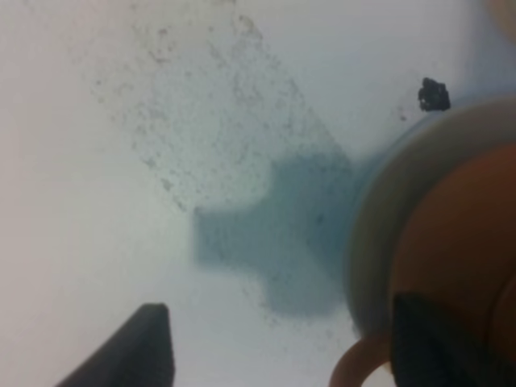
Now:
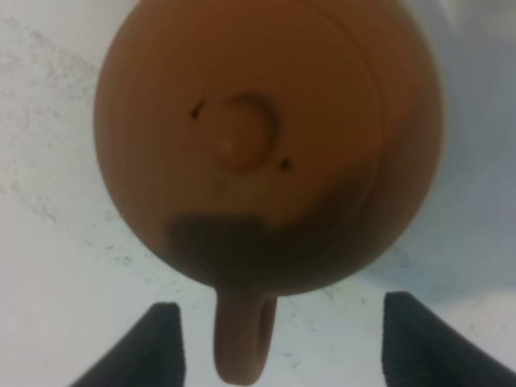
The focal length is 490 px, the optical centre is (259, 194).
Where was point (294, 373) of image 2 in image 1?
out of view
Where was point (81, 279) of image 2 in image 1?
[219, 320]
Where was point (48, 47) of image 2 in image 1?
[299, 102]
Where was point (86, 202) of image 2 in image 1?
[260, 254]
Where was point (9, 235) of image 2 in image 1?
[168, 251]
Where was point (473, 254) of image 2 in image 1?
out of view
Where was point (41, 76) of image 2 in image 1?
[277, 125]
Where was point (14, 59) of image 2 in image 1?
[260, 97]
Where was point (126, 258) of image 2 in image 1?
[272, 319]
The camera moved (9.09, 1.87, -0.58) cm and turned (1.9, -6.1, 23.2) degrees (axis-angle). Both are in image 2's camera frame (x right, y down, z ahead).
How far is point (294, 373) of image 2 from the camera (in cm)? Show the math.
In image 1: out of view, so can't triangulate
Depth by eye ≈ 18.3 cm
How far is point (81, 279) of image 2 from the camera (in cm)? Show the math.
In image 1: (219, 320)
Lens distortion: small
Without the rotation = (219, 320) rotated by (-1.9, 6.1, -23.2) degrees = (326, 333)
Shift in x = 326 - 81 = 245 px
Pixels from centre = 326 - 259 = 67 px
Depth = (focal length · move right - pixels from centre · move ahead) / shift = (490 · 9.09 - 67 · (-0.58)) / 245 = (4454.1 - (-38.86)) / 245 = 4492.96 / 245 = 18.3 cm
